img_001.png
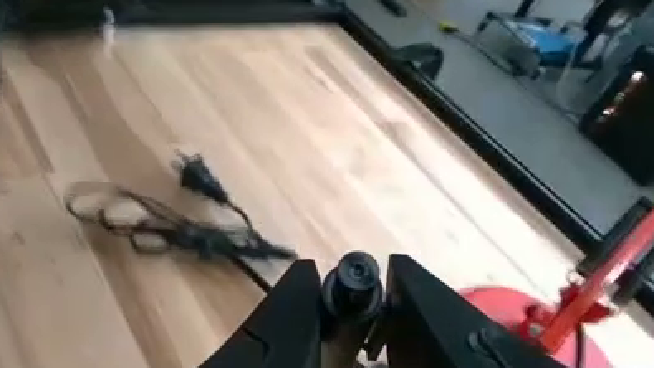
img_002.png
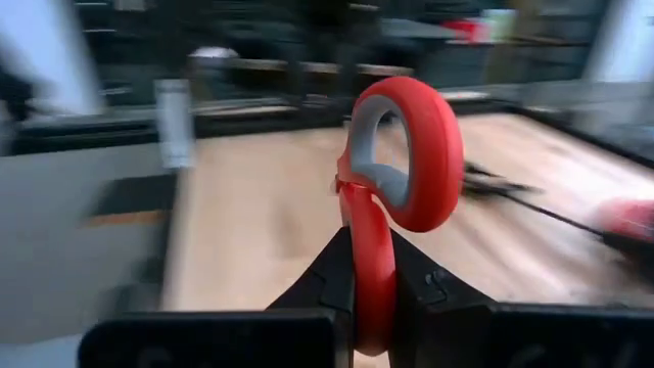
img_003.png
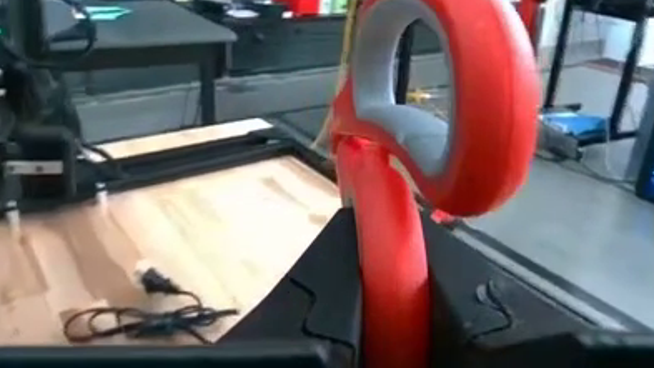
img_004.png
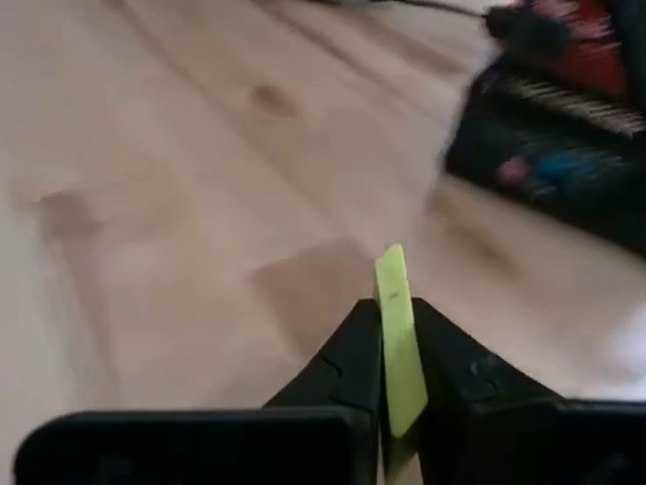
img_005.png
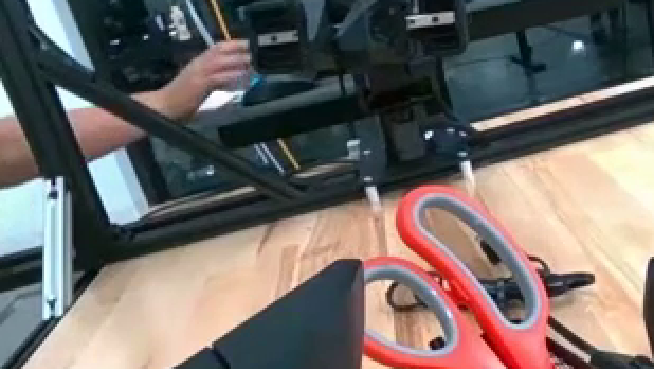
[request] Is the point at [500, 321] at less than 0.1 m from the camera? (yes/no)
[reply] No
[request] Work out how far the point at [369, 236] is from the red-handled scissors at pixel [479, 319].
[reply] Around 0.42 m
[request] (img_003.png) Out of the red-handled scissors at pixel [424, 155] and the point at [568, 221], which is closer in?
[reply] The red-handled scissors at pixel [424, 155]
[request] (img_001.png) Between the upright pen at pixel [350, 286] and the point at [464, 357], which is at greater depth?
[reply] The upright pen at pixel [350, 286]
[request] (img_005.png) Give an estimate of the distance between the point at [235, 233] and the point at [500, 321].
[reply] Around 0.55 m
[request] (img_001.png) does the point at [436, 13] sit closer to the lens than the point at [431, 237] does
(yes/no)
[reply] No
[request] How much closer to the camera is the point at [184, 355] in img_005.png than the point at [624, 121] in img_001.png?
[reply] 2.19 m
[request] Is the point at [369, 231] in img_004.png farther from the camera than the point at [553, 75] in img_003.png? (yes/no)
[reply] No
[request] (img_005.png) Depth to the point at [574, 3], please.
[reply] Around 1.00 m
